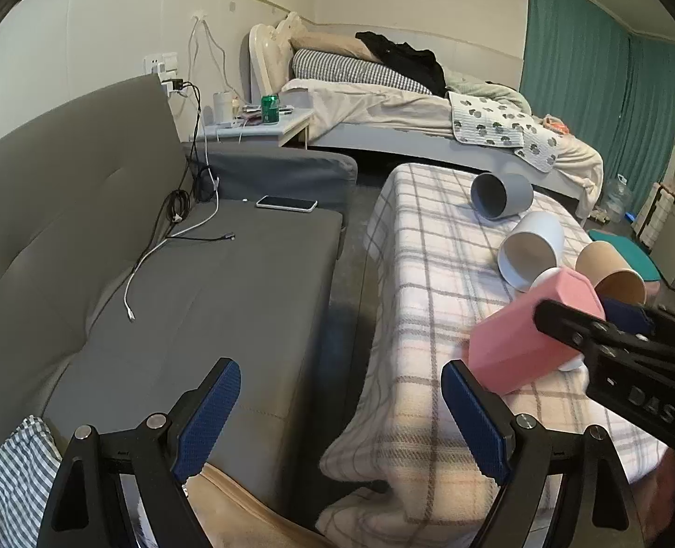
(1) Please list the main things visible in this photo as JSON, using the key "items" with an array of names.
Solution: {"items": ["sofa", "phone", "cables", "cups", "plaid cloth", "bed", "bedside table", "green can", "curtain", "robot grippers"]}
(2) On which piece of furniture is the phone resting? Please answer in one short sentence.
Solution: The phone is resting on the sofa.
(3) Am I right that the grey sofa at (187, 283) is closer to the camera than the pink cup at (520, 335), or not? (yes/no)
Solution: No.
(4) Estimate the distance from the camera to the point at (528, 270).
Solution: 26.6 cm.
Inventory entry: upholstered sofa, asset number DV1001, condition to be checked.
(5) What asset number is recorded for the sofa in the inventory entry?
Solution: Asset number DV1001
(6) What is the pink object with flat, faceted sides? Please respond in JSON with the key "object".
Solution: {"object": "cup"}
